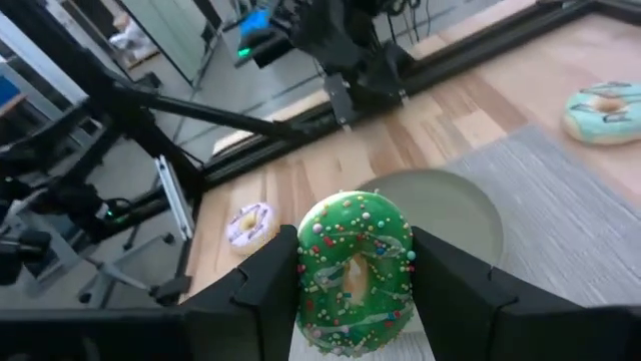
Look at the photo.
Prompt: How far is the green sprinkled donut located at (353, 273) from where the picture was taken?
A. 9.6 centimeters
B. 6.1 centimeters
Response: A

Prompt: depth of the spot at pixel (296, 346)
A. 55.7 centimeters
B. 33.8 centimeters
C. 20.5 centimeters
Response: B

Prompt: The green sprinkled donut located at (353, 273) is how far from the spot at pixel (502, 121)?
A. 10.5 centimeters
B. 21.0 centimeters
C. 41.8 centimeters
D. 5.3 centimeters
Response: C

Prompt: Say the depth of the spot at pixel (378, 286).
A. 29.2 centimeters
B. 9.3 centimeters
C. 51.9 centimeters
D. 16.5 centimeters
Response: B

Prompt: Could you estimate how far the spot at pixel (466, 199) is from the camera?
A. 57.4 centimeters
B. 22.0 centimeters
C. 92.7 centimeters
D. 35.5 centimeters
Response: D

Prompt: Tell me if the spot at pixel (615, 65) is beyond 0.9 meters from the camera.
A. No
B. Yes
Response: A

